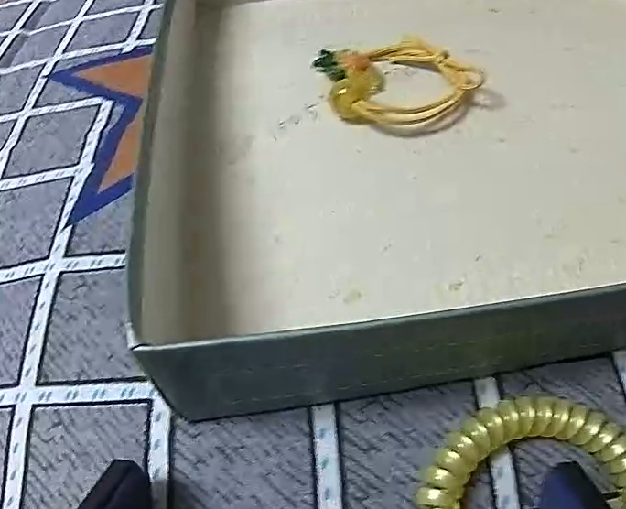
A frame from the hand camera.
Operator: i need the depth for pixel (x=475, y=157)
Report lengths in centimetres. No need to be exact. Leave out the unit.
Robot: 17
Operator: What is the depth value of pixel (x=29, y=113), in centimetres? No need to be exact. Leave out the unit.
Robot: 21
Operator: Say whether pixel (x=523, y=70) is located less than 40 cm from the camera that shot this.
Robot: Yes.
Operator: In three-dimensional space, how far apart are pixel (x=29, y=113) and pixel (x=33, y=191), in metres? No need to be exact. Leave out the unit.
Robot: 0.05
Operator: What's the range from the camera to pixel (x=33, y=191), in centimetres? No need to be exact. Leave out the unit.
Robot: 18
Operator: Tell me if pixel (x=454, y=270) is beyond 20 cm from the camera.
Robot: No.
